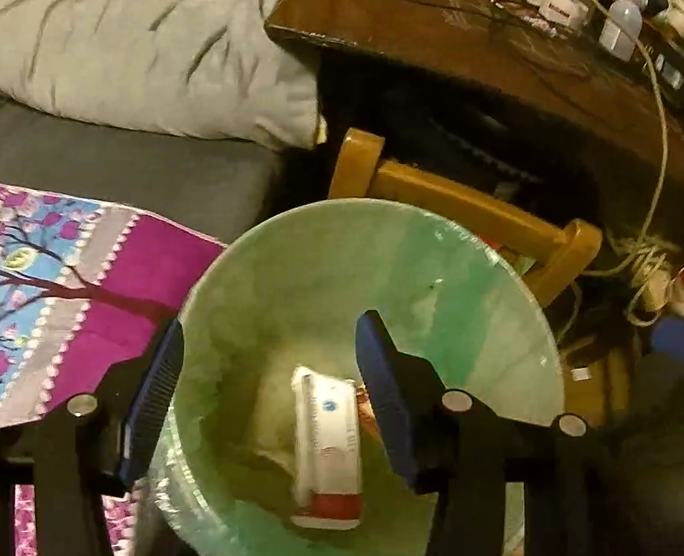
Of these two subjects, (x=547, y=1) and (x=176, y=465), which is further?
(x=547, y=1)

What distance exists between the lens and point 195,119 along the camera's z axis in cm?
34.2

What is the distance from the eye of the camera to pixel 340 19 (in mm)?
340

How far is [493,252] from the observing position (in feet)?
0.91

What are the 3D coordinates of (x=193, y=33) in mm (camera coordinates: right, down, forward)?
(-133, -227, 312)

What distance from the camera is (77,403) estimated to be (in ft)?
0.24

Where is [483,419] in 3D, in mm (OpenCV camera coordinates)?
(29, 28, 75)

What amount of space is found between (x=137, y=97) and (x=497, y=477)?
398 millimetres

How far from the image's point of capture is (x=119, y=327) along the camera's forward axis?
0.23 m

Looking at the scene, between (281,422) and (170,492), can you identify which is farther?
(281,422)

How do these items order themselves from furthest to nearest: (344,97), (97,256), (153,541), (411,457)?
(344,97) → (97,256) → (153,541) → (411,457)

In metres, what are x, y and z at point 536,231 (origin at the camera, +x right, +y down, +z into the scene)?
(0.172, -0.035, 0.329)

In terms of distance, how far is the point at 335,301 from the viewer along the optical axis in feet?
1.11

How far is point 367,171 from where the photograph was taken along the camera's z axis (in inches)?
12.64

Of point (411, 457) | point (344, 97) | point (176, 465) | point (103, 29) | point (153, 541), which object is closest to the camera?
point (411, 457)

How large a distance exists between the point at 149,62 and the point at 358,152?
216 millimetres

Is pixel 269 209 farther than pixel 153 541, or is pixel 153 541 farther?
pixel 269 209

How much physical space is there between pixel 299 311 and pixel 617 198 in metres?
0.57

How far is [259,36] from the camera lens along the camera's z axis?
320 millimetres

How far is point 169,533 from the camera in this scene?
200 mm

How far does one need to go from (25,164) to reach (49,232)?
0.11 m

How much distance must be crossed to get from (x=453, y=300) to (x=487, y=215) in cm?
8.0

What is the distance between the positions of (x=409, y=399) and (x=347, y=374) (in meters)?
0.29
